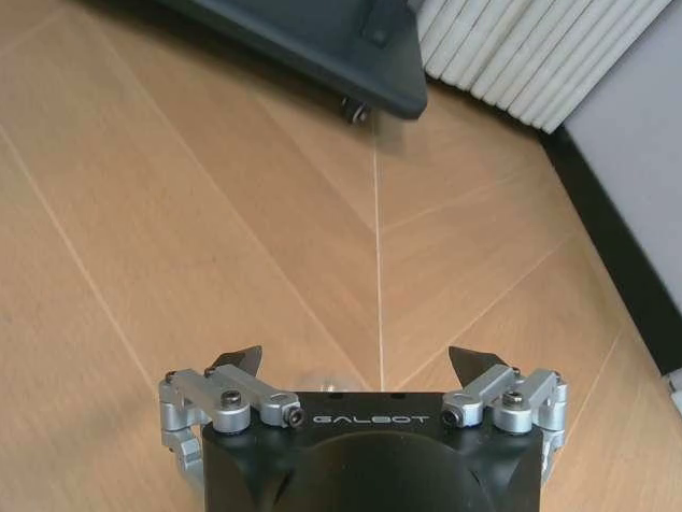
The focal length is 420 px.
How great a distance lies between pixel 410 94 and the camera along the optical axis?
53.7 centimetres

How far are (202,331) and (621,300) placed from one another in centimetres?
63.5

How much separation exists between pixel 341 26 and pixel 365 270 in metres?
0.360

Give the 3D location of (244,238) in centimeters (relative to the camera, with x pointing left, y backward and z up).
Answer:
(9.1, -39.5, 1.7)

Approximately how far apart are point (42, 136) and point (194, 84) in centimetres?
19.0

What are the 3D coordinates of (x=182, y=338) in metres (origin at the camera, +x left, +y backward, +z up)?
(0.119, -0.312, -0.062)

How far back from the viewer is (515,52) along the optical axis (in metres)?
0.772

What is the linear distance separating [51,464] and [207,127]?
1.134 feet

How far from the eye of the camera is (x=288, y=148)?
50.6 cm

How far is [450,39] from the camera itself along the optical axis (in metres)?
0.758

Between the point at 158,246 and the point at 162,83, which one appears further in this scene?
the point at 162,83

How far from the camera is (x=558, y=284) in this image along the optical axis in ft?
1.970

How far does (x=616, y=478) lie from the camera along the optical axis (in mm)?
428

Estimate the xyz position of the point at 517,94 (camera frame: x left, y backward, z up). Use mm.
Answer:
(-346, -825, 317)

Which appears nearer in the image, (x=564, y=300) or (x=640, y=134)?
(x=564, y=300)

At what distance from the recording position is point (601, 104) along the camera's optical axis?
0.808m

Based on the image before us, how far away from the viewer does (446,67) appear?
79.3cm

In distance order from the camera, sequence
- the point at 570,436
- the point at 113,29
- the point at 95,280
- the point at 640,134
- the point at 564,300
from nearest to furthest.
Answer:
the point at 95,280, the point at 570,436, the point at 113,29, the point at 564,300, the point at 640,134

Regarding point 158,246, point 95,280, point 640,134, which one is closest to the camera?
point 95,280

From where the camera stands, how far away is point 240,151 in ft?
1.525

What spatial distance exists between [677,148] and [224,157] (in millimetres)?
673

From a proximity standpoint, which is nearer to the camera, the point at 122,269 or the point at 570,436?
the point at 122,269

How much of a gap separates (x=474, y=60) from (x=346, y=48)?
0.357 m
